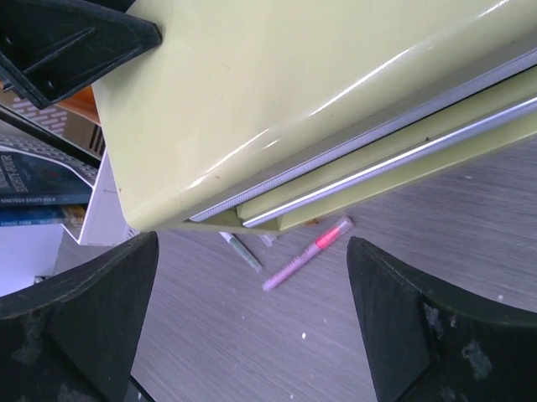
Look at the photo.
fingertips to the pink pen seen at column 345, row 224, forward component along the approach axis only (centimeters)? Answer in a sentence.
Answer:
Along where the gripper points, the separation between its tips and the pink pen seen at column 345, row 224 is 11.9cm.
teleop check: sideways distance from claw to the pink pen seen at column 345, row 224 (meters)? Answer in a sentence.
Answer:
The TCP must translate sideways to align with the pink pen seen at column 345, row 224, by 0.085m to the right.
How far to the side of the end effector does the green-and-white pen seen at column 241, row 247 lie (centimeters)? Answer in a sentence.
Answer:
In the left-right direction, the green-and-white pen seen at column 241, row 247 is displaced from the claw by 1.6cm to the left.
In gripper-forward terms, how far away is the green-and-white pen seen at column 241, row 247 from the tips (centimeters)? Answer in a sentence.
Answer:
The axial distance from the jaws to the green-and-white pen seen at column 241, row 247 is 14.4cm.
